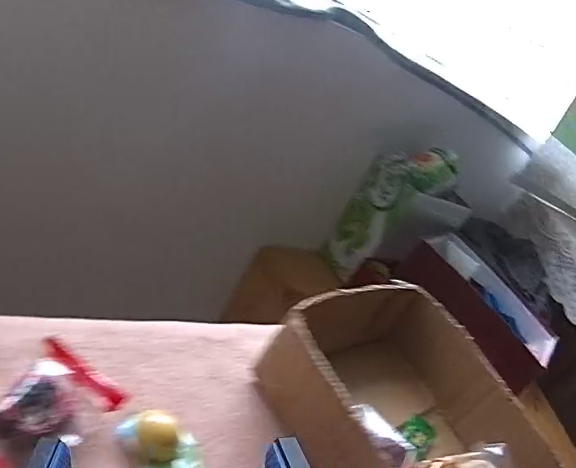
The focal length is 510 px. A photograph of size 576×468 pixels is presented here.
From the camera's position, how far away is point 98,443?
241 millimetres

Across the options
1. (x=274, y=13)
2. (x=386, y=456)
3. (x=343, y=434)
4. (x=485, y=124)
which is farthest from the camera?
(x=485, y=124)

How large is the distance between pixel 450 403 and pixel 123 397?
275 millimetres

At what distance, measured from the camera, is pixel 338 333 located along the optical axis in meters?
0.382

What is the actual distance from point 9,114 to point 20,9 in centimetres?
14.6

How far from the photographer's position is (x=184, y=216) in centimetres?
85.2

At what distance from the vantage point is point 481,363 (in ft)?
1.274

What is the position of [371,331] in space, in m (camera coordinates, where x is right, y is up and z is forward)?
(0.071, -0.078, 0.420)

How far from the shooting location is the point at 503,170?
1.174 m

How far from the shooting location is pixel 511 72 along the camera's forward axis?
81.18 inches

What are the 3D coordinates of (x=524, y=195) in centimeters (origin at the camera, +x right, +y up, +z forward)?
(62.7, 11.8, 125.1)

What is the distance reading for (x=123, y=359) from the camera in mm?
294

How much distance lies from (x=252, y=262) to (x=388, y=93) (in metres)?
0.414

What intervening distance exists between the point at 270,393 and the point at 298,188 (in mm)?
636

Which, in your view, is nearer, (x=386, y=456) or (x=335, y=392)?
(x=386, y=456)

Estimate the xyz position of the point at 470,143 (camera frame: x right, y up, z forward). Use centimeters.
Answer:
(40.1, 20.3, 105.9)

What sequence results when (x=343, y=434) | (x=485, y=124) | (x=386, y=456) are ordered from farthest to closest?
1. (x=485, y=124)
2. (x=343, y=434)
3. (x=386, y=456)

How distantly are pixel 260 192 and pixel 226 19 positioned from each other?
1.060 feet

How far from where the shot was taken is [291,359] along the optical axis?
0.998 feet

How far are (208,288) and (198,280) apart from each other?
0.126 ft

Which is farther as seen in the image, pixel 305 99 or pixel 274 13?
pixel 305 99

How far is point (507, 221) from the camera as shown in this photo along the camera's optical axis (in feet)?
4.188
